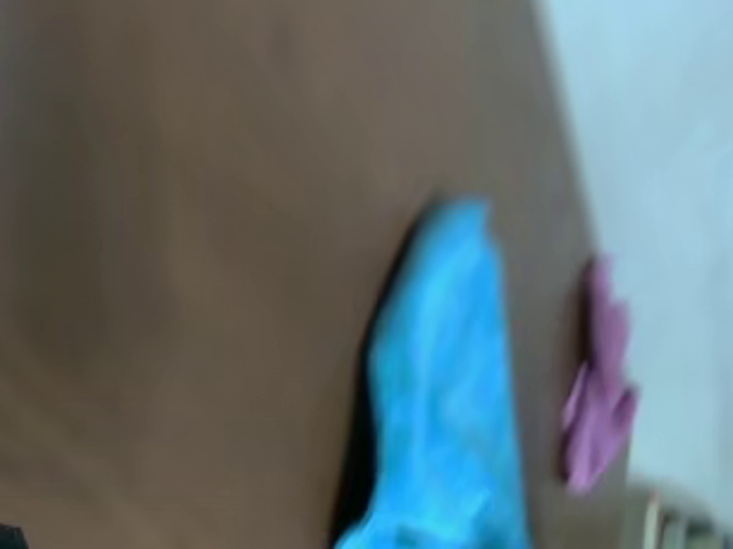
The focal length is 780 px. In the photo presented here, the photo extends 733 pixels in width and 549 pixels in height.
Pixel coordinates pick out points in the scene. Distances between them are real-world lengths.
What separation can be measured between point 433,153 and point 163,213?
0.726 ft

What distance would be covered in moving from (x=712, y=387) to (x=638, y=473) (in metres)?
0.320

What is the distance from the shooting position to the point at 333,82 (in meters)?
0.340

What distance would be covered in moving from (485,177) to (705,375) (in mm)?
730

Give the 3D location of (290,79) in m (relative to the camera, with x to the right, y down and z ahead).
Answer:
(-0.030, -0.077, 0.311)

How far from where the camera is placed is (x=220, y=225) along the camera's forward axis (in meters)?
0.273

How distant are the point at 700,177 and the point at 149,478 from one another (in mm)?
718

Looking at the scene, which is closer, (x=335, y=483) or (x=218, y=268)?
(x=218, y=268)

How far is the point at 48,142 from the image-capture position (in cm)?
20.8

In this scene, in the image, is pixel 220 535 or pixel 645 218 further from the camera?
pixel 645 218

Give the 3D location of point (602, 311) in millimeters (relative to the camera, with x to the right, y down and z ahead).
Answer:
(244, 38, 794)

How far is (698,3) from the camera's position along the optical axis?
2.148 ft

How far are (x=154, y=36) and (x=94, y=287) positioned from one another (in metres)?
0.081

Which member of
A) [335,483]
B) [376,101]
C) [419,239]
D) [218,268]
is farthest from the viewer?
[419,239]

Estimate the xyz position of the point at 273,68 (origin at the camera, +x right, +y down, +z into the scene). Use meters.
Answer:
(-0.036, -0.079, 0.301)

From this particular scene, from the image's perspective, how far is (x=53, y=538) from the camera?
0.689 ft

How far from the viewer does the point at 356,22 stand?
0.359m

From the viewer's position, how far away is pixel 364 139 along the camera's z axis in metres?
0.365

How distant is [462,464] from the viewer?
428 millimetres

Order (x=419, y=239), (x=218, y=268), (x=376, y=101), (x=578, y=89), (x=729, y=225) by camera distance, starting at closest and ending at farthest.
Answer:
(x=218, y=268) < (x=376, y=101) < (x=419, y=239) < (x=578, y=89) < (x=729, y=225)

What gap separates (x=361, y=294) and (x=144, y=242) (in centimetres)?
14.3

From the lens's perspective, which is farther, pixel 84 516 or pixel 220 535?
pixel 220 535

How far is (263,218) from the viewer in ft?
0.967
